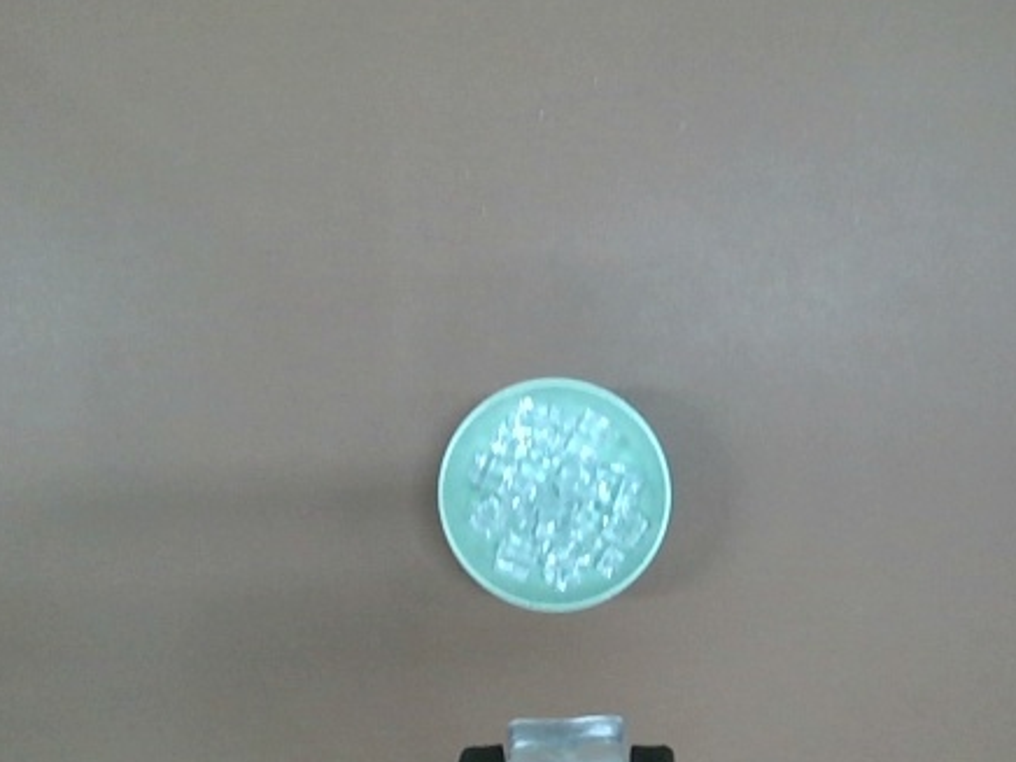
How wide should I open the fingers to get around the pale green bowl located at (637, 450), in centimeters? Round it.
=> 14 centimeters or so.
